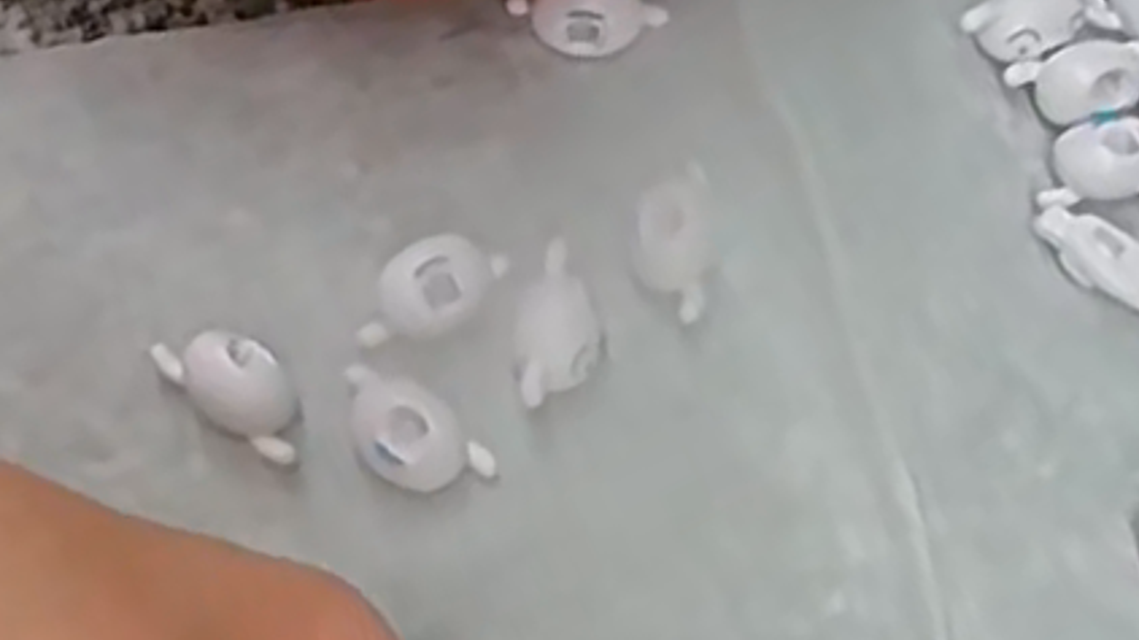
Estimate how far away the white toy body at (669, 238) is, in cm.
32.1
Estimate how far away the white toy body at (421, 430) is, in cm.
30.1
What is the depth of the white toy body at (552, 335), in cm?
31.1
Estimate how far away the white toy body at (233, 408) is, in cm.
30.3
